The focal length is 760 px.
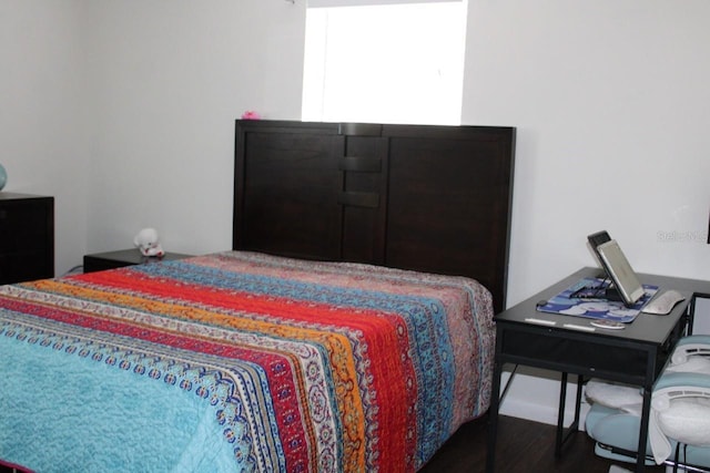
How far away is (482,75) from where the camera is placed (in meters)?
3.64

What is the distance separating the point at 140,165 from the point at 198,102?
23.1 inches

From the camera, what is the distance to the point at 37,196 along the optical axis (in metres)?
4.09

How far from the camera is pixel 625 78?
3.37 meters

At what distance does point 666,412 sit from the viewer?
2250 millimetres

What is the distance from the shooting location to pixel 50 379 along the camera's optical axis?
7.22 feet

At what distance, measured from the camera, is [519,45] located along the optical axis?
3.55 m

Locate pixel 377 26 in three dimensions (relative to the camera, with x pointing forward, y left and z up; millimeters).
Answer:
(4035, -121, 1121)

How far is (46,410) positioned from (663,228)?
259 cm

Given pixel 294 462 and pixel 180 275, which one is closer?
pixel 294 462

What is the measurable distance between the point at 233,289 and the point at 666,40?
214 centimetres

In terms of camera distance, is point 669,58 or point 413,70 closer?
point 669,58

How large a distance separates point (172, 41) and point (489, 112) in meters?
1.95

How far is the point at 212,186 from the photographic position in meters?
4.40

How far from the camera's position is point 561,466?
317 cm

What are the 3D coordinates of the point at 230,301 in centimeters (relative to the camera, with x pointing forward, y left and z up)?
(291, 48, -25)

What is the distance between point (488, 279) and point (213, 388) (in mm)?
1919

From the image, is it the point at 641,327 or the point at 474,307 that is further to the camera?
the point at 474,307

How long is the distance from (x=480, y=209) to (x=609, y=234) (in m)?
0.59

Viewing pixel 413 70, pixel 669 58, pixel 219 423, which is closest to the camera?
pixel 219 423

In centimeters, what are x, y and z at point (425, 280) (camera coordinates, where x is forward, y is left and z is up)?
(350, -33, -20)

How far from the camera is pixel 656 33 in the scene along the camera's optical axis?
329 cm

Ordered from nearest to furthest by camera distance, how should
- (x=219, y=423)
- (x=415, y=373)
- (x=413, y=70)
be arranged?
(x=219, y=423)
(x=415, y=373)
(x=413, y=70)
